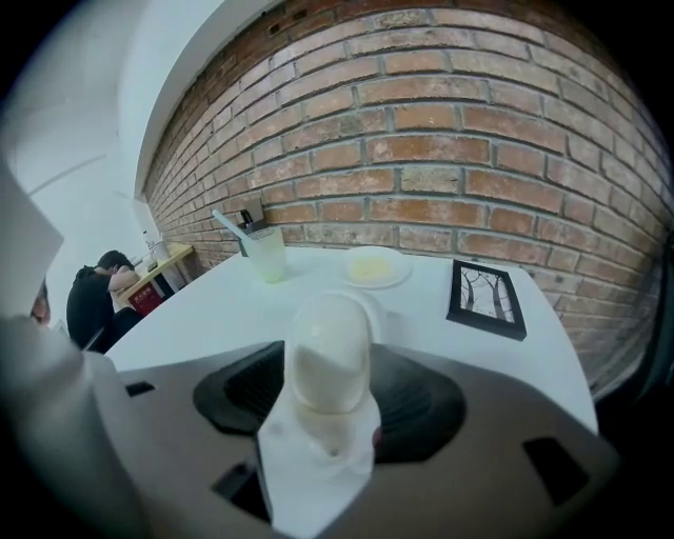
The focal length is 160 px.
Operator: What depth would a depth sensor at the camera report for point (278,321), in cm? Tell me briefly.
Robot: It's about 23 cm away.
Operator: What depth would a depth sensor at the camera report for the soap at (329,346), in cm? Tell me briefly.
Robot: It's about 8 cm away.
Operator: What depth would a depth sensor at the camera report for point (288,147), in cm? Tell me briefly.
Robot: It's about 32 cm away.
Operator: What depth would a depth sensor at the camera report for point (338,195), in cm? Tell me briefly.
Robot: It's about 33 cm away.
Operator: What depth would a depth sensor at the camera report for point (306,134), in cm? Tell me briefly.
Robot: It's about 28 cm away.
